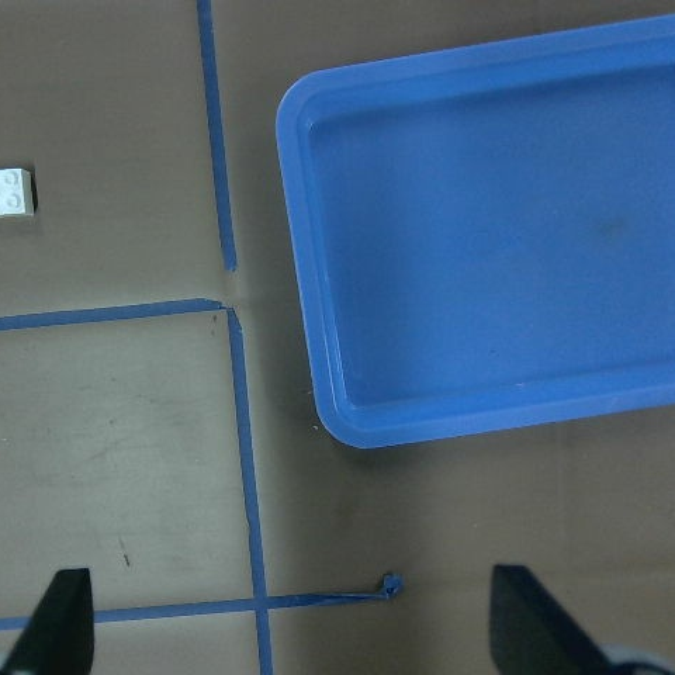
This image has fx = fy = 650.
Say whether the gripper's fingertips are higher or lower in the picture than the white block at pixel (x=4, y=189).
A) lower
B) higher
A) lower
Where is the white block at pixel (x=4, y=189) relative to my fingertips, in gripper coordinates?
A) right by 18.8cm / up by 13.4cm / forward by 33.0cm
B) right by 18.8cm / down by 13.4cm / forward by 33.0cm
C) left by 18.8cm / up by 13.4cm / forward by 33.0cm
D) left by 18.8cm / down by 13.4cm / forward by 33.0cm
C) left by 18.8cm / up by 13.4cm / forward by 33.0cm
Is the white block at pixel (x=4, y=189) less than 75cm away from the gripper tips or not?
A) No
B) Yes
B) Yes
